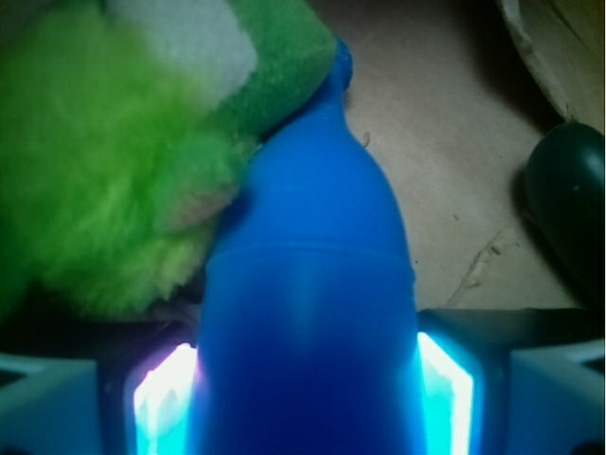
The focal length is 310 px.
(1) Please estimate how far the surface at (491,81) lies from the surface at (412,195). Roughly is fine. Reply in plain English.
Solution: Going straight from the surface at (491,81) to the surface at (412,195) covers 5 cm.
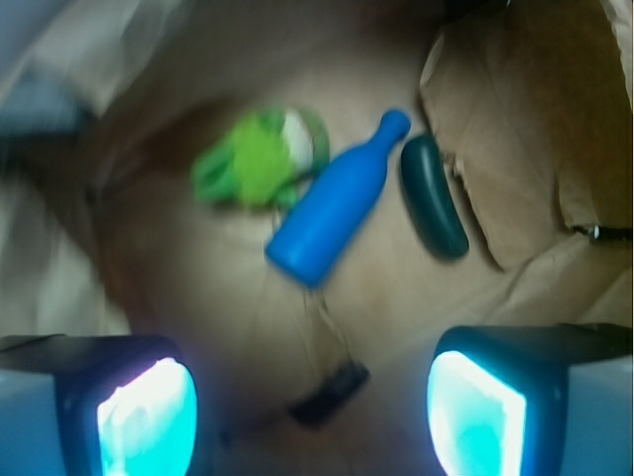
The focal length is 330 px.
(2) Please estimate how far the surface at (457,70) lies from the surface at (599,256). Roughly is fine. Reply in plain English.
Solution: Going straight from the surface at (457,70) to the surface at (599,256) covers 13 cm.
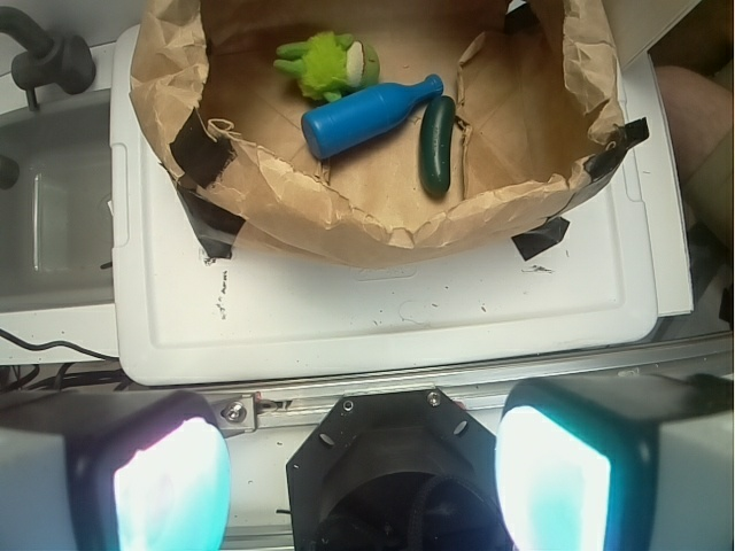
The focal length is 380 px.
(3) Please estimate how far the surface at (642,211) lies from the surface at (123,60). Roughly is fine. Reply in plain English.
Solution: Going straight from the surface at (642,211) to the surface at (123,60) covers 43 cm.
